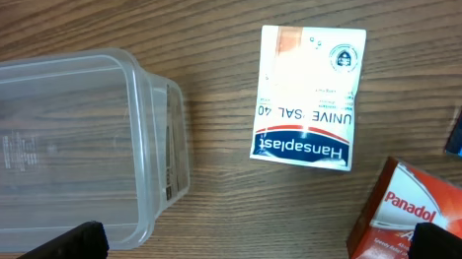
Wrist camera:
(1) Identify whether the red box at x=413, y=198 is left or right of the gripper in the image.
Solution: Measured against the claw, the red box at x=413, y=198 lies right.
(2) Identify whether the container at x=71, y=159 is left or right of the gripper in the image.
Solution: Measured against the claw, the container at x=71, y=159 lies left.
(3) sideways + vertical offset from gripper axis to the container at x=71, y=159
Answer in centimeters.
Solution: To center the container at x=71, y=159 on the tool axis, the gripper moves 18.9 centimeters to the left and 9.8 centimeters down.
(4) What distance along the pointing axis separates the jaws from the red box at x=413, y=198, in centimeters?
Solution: Only counting the approach direction, the red box at x=413, y=198 is forward of the fingertip plane by 12.3 centimeters.
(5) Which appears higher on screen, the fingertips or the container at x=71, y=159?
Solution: In the picture, the container at x=71, y=159 appears higher than the fingertips.
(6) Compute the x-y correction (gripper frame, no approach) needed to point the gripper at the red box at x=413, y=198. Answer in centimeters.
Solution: Aligning the claw with the red box at x=413, y=198 in the gripper's own frame takes 11.9 centimeters to the right and 7.9 centimeters down.
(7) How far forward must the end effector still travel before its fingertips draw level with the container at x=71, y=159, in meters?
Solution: Measured along the approach axis, the fingertips are short of the container at x=71, y=159 by 0.210 meters.
